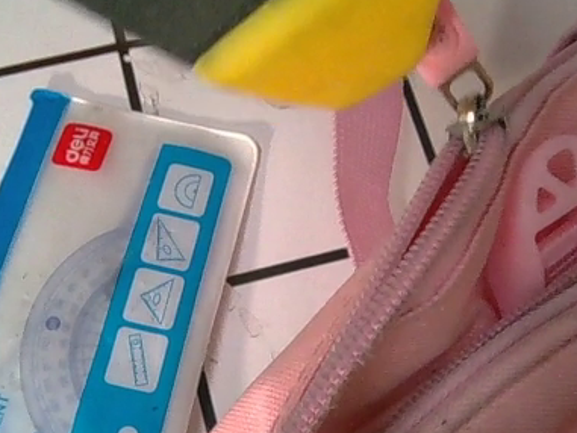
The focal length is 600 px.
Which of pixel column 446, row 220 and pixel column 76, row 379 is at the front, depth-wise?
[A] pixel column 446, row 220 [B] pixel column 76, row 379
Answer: [A] pixel column 446, row 220
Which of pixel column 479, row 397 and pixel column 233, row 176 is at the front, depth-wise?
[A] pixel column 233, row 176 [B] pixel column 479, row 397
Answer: [B] pixel column 479, row 397
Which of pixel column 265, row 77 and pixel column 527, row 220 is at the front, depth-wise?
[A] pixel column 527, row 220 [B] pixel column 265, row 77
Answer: [B] pixel column 265, row 77
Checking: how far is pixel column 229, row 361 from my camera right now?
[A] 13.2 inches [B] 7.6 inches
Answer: [B] 7.6 inches
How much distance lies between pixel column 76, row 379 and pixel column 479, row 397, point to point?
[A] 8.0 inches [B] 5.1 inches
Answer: [B] 5.1 inches
